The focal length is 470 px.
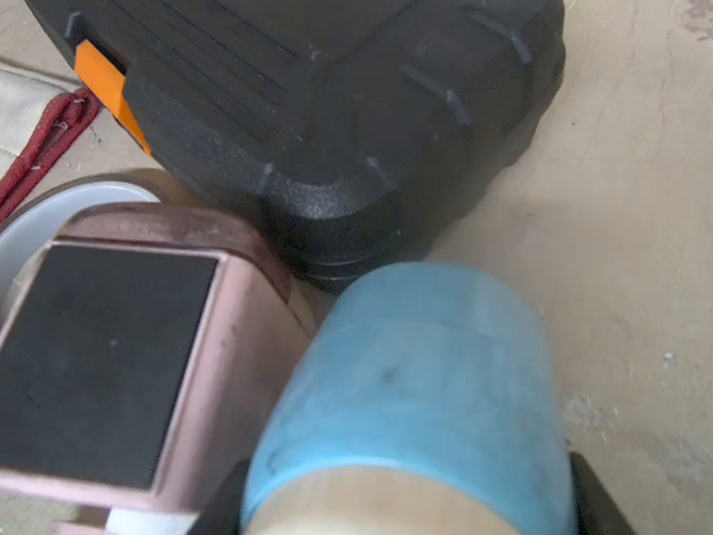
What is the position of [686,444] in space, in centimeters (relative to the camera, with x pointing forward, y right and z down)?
(14.8, 10.8, 5.3)

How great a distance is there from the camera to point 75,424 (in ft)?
0.328

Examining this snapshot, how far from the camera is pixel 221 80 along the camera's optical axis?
0.150 metres

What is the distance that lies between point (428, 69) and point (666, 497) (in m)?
0.145

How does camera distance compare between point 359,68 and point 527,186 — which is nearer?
point 359,68

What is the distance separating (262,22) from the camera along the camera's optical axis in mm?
159

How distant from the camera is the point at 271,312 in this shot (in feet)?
0.405

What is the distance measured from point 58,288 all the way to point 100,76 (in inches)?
3.94

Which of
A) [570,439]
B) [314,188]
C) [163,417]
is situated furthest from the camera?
[570,439]

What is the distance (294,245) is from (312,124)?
3.4cm

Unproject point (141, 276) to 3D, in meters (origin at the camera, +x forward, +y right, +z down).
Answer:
(0.110, -0.048, 0.001)

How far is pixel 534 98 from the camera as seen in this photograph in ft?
0.514

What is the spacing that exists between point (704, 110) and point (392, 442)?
0.225 m

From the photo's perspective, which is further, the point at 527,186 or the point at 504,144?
the point at 527,186

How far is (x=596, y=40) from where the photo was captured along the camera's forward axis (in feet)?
0.745

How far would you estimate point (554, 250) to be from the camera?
7.18 inches

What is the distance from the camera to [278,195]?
0.133 metres

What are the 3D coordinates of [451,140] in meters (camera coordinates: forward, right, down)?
(0.138, 0.029, -0.036)

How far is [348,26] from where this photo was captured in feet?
0.501

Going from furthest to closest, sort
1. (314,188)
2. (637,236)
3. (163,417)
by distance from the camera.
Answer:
(637,236) → (314,188) → (163,417)

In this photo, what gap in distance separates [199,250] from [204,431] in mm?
37

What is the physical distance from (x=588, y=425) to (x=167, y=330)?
5.25 inches

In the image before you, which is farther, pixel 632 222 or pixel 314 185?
pixel 632 222
